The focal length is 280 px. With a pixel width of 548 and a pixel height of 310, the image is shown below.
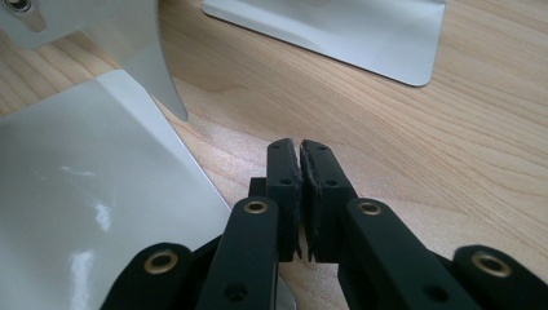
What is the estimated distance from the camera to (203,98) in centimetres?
13.3

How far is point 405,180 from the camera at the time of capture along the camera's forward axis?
117mm

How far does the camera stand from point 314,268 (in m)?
0.097

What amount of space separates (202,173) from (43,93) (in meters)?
0.088

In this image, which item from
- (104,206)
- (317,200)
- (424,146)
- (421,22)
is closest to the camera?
(317,200)

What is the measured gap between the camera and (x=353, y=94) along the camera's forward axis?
0.140 metres

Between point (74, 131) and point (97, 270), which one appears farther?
point (74, 131)

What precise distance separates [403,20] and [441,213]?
0.405 ft

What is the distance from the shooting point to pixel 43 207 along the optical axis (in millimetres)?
103

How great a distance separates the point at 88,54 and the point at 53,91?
2.7 cm

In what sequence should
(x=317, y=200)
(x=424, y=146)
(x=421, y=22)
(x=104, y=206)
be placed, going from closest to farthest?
(x=317, y=200) < (x=104, y=206) < (x=424, y=146) < (x=421, y=22)

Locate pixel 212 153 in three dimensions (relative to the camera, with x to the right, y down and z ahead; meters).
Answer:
(-0.026, -0.001, 0.118)

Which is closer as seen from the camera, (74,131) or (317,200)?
(317,200)

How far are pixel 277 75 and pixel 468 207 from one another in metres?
0.103

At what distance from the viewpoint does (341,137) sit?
0.126 m

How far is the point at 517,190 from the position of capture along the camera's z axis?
0.386 feet

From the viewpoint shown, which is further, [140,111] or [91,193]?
[140,111]

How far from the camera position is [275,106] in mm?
133

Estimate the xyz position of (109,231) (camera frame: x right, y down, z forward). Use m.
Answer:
(-0.059, 0.028, 0.100)

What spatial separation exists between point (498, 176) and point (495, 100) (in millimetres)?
47

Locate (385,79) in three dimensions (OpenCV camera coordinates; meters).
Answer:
(0.059, -0.040, 0.146)

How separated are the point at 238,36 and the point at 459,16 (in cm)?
14.3

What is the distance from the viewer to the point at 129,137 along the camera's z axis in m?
0.120
